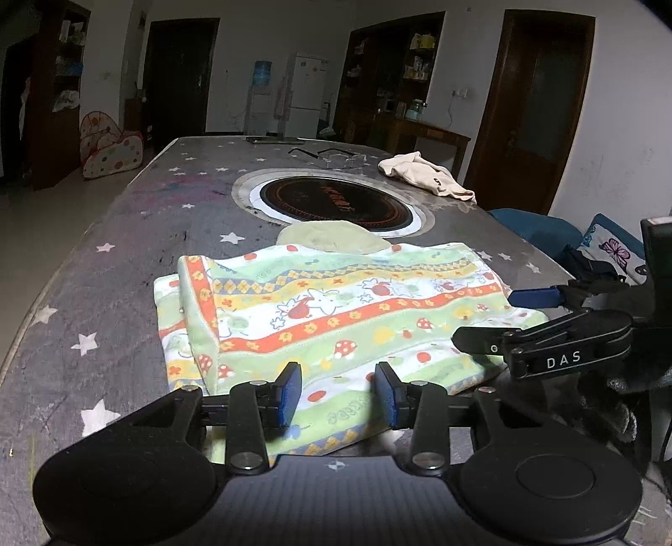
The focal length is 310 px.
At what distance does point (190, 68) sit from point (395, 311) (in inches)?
194.36

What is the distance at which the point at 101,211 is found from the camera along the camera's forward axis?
1.744 m

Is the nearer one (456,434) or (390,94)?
(456,434)

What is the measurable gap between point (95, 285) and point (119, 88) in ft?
13.339

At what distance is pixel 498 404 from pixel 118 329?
22.2 cm

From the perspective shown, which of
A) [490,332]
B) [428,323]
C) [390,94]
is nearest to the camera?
[490,332]

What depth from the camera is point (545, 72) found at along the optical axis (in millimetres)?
1548

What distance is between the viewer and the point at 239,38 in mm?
3194

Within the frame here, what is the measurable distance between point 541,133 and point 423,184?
2.044 m

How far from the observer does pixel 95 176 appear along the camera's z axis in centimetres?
223.2

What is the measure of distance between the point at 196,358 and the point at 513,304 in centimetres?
27.6

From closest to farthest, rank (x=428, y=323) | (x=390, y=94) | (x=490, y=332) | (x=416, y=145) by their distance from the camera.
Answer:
(x=490, y=332), (x=428, y=323), (x=416, y=145), (x=390, y=94)

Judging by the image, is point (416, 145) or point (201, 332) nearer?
point (201, 332)

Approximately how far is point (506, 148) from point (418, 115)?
89.8 centimetres

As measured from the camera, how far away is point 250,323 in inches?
7.26

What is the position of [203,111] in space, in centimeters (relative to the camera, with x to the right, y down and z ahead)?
(-196.9, -270.6, 370.0)

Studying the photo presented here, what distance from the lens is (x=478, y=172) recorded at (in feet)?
7.327

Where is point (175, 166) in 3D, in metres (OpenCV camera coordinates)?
(-0.316, -0.253, 0.512)

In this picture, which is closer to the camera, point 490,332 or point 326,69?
point 490,332

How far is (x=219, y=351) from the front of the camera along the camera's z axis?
162 millimetres

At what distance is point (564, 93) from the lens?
1450 mm

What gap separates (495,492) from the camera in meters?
0.045

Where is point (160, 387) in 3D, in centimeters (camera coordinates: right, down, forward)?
(-10.1, 5.2, 15.2)
